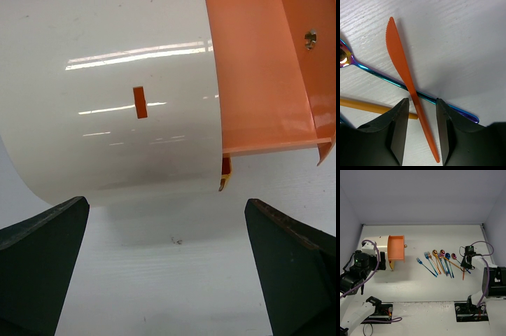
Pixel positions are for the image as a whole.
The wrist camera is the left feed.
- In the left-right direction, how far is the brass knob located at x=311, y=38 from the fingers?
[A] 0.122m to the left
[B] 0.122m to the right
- B
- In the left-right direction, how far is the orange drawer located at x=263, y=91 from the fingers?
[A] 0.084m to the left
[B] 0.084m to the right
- B
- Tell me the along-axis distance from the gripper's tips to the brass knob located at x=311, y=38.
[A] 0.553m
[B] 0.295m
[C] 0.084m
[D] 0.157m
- D
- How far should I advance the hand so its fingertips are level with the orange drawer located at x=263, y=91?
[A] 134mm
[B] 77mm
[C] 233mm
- A
